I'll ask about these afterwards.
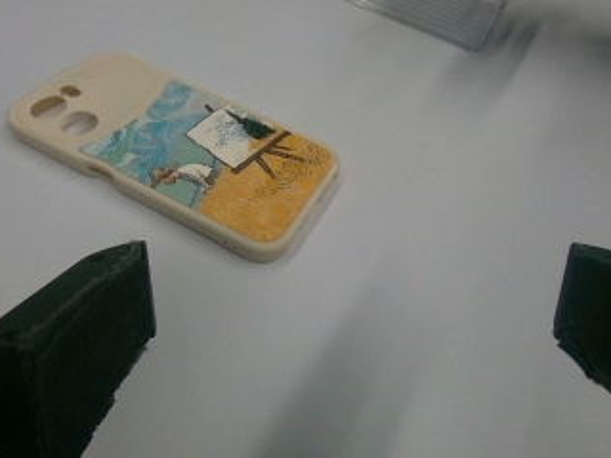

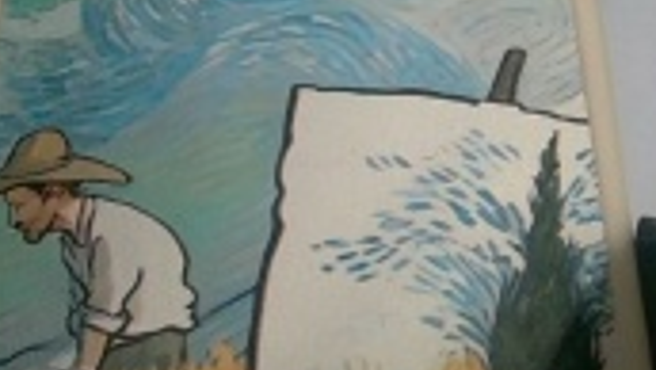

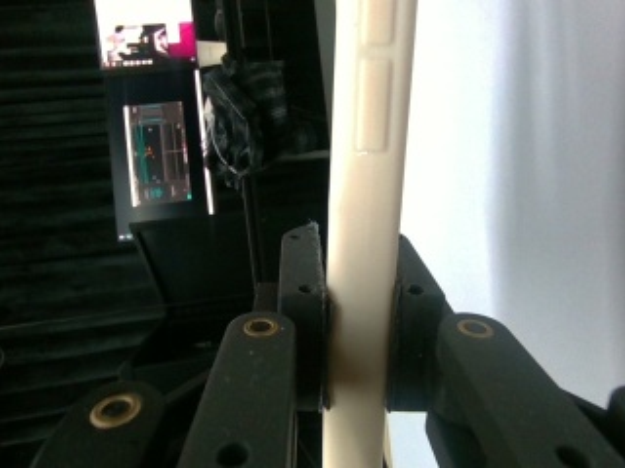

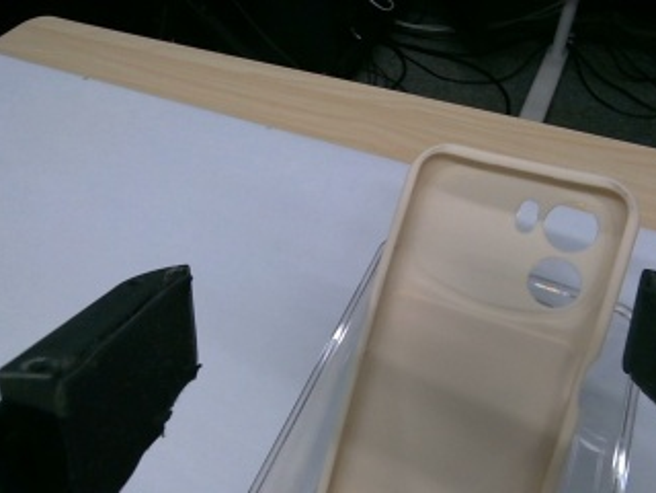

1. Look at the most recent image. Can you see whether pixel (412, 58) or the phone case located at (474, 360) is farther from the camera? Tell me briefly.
Pixel (412, 58).
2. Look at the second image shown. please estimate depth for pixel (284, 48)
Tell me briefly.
Pixel (284, 48) sits about 3.4 inches away.
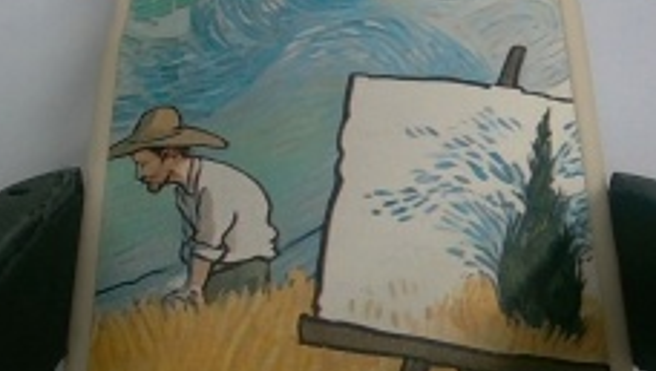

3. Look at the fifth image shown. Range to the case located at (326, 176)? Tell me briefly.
Depth: 3.1 inches.
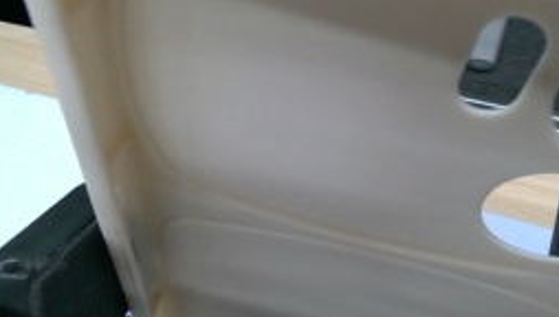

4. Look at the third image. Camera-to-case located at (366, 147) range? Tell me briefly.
Roughly 3.0 inches from the viewpoint.
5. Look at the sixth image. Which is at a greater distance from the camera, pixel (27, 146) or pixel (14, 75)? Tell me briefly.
Pixel (14, 75) is deeper.
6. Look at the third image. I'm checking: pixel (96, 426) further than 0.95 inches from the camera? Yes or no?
Yes
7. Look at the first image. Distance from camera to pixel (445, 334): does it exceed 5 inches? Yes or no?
Yes
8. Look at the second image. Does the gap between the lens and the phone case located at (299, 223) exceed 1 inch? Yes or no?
Yes
